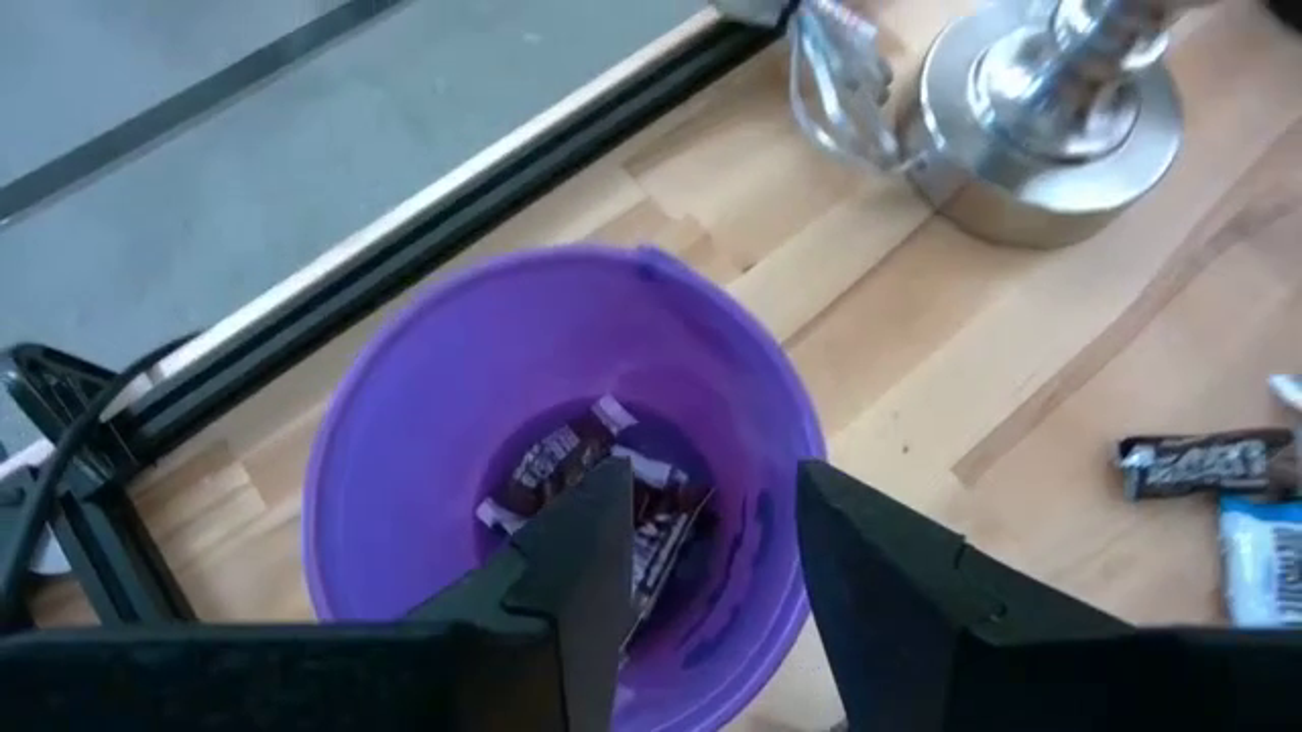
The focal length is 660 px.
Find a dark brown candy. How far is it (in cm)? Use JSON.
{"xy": [1241, 460], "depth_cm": 28.5}
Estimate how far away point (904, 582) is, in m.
0.07
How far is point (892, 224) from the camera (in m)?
0.33
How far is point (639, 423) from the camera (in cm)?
29.5
